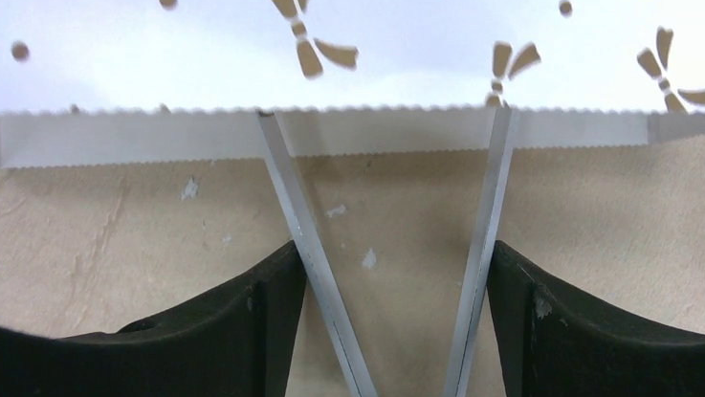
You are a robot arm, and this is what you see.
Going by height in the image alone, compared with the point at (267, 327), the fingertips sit higher.
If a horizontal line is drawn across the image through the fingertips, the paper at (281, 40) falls above it.
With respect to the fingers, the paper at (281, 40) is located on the left.
